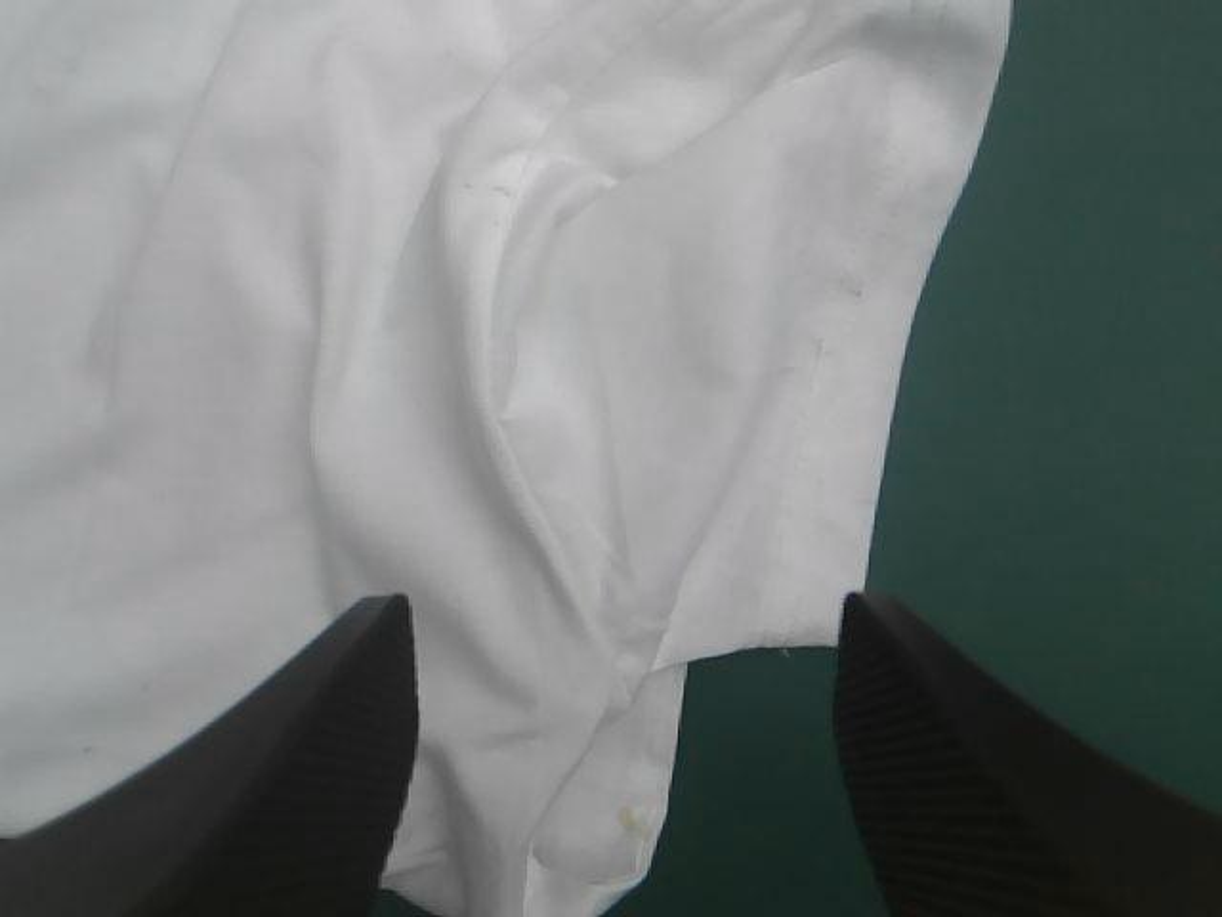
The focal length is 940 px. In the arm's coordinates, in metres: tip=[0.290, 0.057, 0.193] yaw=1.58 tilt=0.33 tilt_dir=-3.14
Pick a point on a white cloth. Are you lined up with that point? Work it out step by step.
White cloth: pixel (499, 310)
Where the gripper would land: (611, 530)
Gap right in the image ≈ -0.027 m
Gap up in the image ≈ 0.053 m
Image right, in the arm's axes = (cos(yaw), sin(yaw)) = (cos(1.58), sin(1.58)) = (-0.009, 1.000)
Image up, in the arm's axes = (-sin(yaw), cos(yaw)) = (-1.000, -0.009)
Move = gap right × image right + gap up × image up = -0.027 × (-0.009, 1.000) + 0.053 × (-1.000, -0.009) = (-0.053, -0.027) m
Goal = tip + move = (0.290, 0.057) + (-0.053, -0.027) = (0.237, 0.030) m
Distance to move = √((-0.053)² + (-0.027)²) = 0.059 m
Lined up (within 0.02 m)? 0.059 ≥ 0.02, so no
